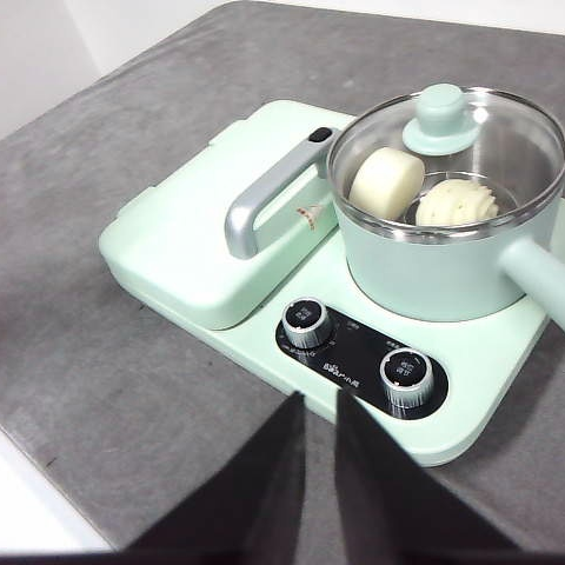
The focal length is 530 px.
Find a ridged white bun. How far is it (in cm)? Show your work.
Location: (457, 201)
Edges: (419, 203), (496, 203)
Size in the image = 496 - 419 = 77 px
True size ≈ 5.2 cm
Depth = focal length * true size / size in the image = 530 * 5.2 / 77 = 35.8 cm
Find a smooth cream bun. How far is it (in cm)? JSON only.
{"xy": [387, 179], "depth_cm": 38.8}
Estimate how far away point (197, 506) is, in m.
0.076
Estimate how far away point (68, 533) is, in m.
0.380
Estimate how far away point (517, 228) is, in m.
0.319
